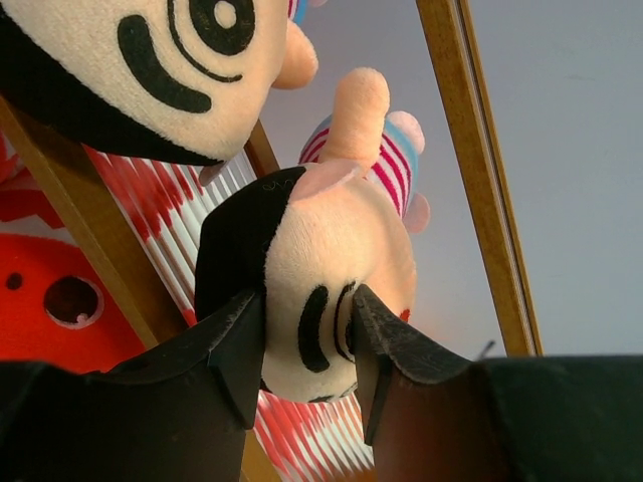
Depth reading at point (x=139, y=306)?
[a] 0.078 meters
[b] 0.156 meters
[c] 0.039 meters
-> [b] 0.156 meters
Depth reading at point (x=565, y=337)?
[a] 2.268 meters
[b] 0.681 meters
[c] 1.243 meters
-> [b] 0.681 meters
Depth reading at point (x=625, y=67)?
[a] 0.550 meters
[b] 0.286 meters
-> [b] 0.286 meters
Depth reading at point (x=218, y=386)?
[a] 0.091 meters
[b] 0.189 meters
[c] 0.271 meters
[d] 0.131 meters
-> [a] 0.091 meters
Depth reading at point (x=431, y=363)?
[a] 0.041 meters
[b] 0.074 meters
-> [b] 0.074 meters
